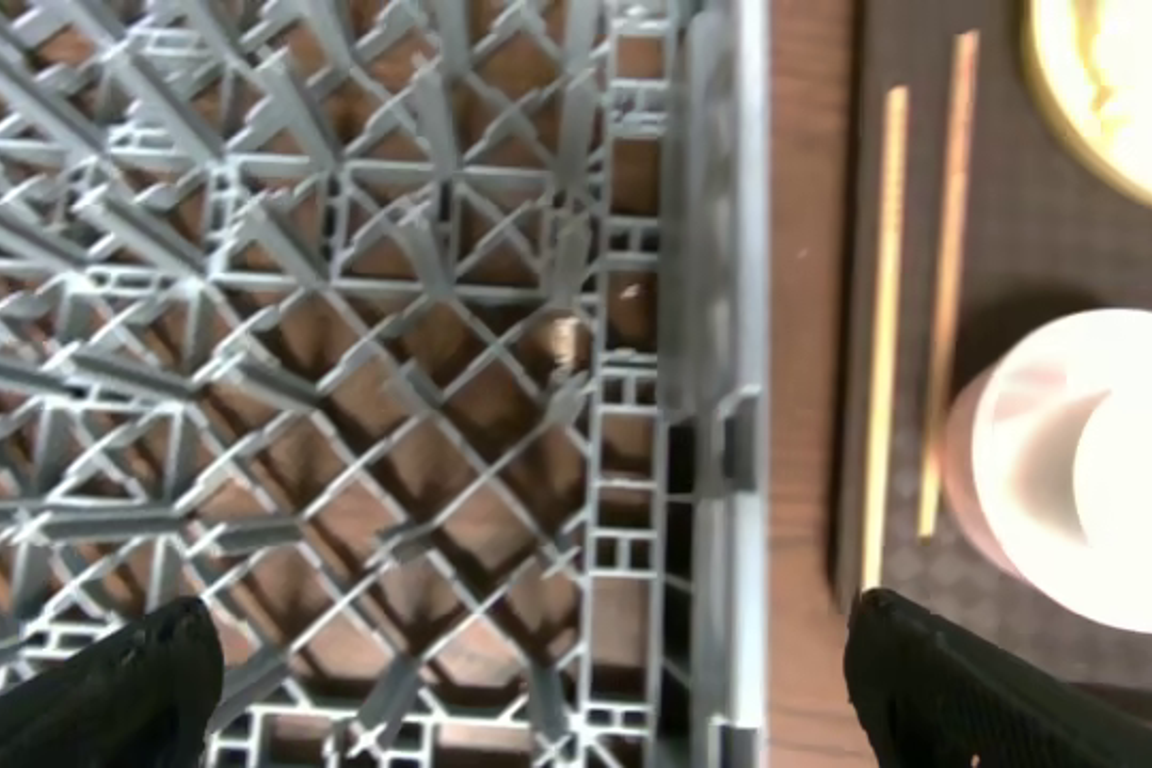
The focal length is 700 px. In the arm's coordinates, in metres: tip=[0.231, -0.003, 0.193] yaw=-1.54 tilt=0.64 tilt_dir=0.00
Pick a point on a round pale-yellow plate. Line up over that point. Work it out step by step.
Round pale-yellow plate: pixel (1110, 50)
Spot straight below the gripper: (511, 552)
Error right in the picture ≈ 0.279 m
Error up in the picture ≈ 0.232 m
Picture right, in the arm's axes = (cos(yaw), sin(yaw)) = (cos(-1.54), sin(-1.54)) = (0.031, -1.000)
Picture up, in the arm's axes = (-sin(yaw), cos(yaw)) = (1.000, 0.031)
Move = error right · picture right + error up · picture up = 0.279 · (0.031, -1.000) + 0.232 · (1.000, 0.031) = (0.241, -0.272) m
Goal = tip + move = (0.231, -0.003) + (0.241, -0.272) = (0.472, -0.275) m
Length of the move = √(0.241² + (-0.272)²) = 0.363 m
Lined up before moving (within 0.02 m)? 0.363 ≥ 0.02, so no
